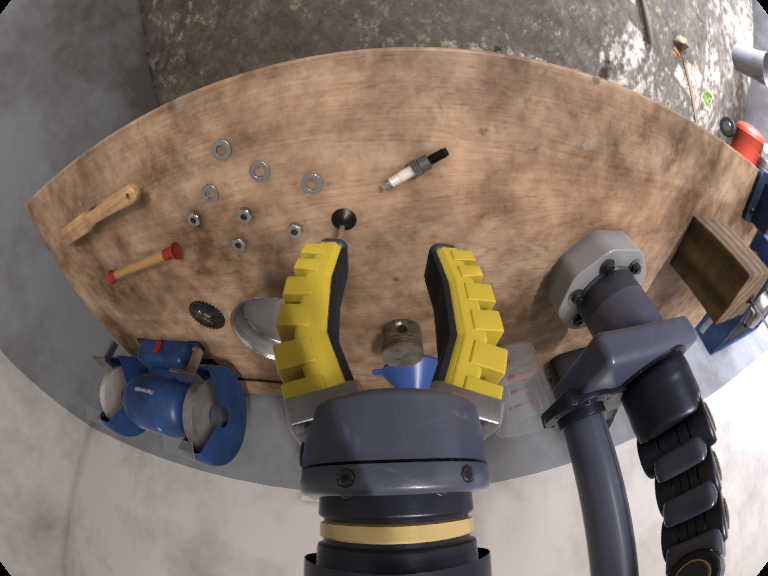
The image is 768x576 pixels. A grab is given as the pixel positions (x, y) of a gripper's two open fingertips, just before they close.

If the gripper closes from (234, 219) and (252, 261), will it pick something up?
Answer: Yes

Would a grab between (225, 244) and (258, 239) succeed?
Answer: Yes

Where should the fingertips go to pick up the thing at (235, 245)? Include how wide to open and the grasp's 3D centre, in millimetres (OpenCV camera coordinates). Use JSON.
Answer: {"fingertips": [[227, 242], [254, 242]], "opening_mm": 38, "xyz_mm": [-175, -56, 315]}

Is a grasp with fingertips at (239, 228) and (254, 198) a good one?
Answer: Yes

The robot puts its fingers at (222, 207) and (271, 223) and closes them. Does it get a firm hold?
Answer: Yes

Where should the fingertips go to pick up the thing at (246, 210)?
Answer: [[232, 203], [260, 224]]

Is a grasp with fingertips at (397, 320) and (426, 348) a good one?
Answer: Yes

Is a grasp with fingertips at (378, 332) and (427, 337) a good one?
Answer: Yes

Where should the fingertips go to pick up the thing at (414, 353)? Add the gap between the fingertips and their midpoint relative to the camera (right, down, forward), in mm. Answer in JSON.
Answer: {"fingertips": [[374, 340], [428, 337]], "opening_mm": 81, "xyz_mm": [27, 78, 426]}

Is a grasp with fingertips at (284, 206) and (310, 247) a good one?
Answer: Yes

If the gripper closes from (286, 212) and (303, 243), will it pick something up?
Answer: Yes

